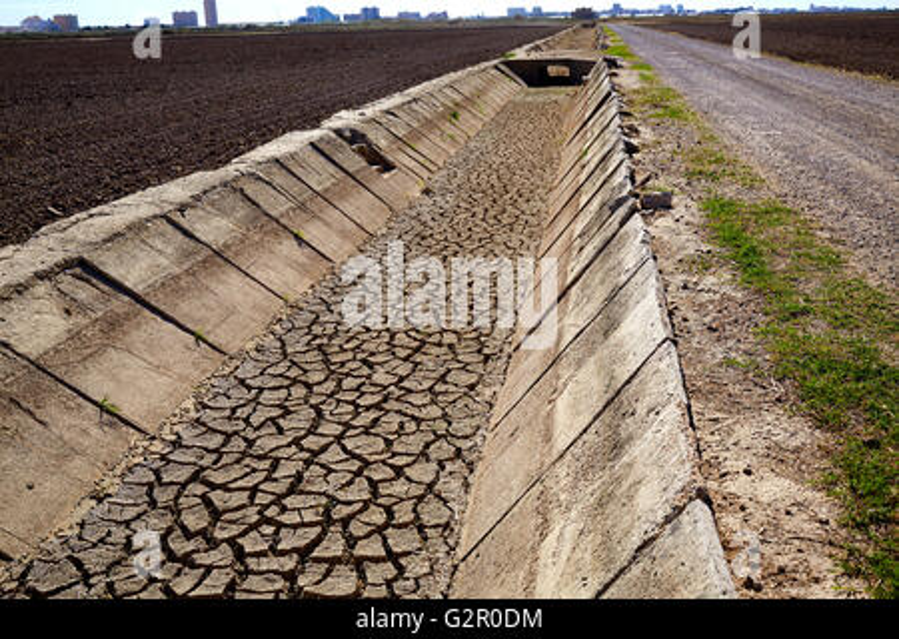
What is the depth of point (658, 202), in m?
8.805
